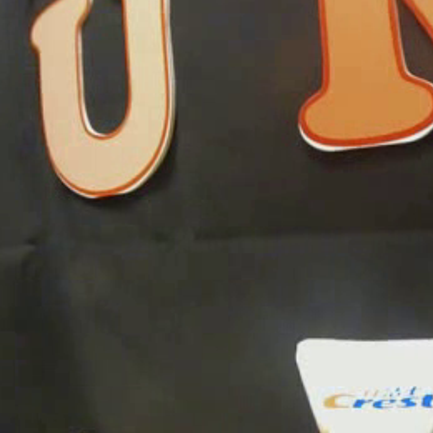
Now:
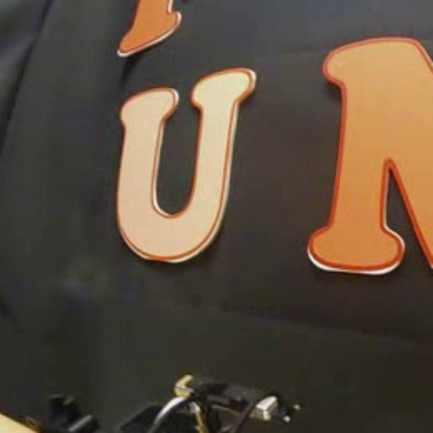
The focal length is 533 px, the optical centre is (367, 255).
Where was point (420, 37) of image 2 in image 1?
out of view
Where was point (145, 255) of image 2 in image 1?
[90, 193]
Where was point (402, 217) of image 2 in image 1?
[429, 56]
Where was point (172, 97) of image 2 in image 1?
out of view
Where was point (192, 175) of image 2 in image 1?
[126, 77]
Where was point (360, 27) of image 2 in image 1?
out of view
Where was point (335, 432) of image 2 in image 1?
hidden
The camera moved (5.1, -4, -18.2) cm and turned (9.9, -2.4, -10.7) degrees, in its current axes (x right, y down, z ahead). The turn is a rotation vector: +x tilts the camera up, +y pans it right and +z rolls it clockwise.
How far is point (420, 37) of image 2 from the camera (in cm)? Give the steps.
Match in image 1: out of view, so can't triangulate
Depth ≈ 59.0 cm
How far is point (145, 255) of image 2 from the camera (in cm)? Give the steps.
Match in image 1: (90, 193)
Lens distortion: too large to triangulate
Depth ≈ 75.6 cm
